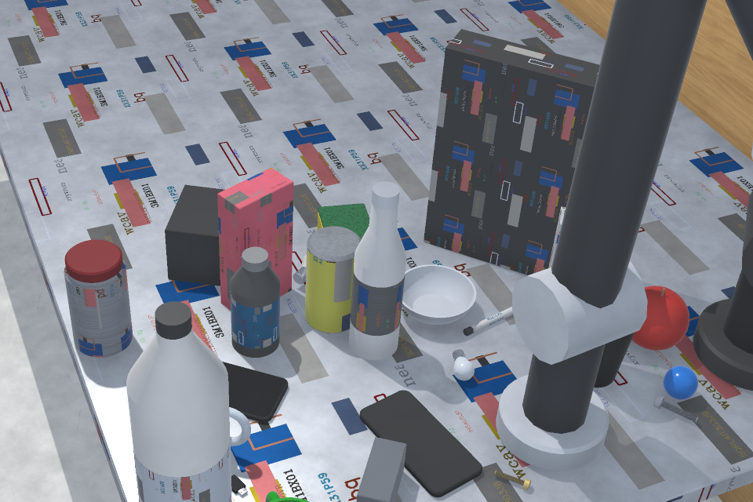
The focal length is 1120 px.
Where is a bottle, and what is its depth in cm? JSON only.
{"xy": [255, 305], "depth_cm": 128.6}
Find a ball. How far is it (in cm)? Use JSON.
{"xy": [680, 383], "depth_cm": 130.2}
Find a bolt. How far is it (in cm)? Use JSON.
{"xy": [514, 479], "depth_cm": 120.6}
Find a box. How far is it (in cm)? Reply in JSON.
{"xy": [505, 149], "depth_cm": 139.2}
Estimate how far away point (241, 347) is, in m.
1.33
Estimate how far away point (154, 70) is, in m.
1.84
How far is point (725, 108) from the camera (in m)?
1.77
